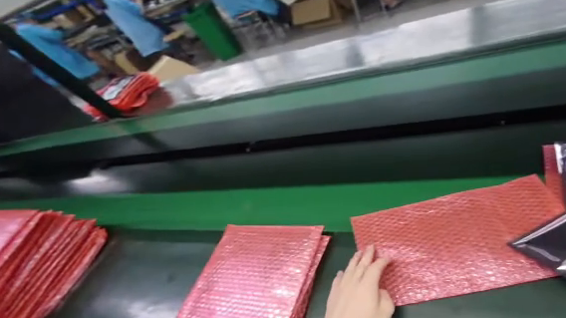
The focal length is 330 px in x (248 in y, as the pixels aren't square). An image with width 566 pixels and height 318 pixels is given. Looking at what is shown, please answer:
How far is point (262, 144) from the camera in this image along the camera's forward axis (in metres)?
1.247

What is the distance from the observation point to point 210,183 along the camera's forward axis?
5.931ft

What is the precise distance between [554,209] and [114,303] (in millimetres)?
766

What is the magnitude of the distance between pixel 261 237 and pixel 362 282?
20.7 cm

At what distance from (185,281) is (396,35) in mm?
1012

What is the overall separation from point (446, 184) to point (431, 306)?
1.668 m

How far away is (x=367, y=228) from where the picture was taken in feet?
1.536

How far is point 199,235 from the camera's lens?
2.422 ft

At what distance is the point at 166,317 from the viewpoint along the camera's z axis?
53.6 centimetres

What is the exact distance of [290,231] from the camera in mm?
501

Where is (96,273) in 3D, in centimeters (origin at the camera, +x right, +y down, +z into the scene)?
(-38.7, 31.8, 73.5)

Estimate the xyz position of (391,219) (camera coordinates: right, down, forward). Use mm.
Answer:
(157, 113, 463)

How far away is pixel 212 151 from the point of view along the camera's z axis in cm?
142.5

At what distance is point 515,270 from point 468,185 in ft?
5.438

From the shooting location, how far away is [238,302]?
0.433 m

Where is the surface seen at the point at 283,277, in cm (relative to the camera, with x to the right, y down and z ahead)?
(-0.4, 21.3, 43.6)

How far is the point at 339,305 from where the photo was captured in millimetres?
339
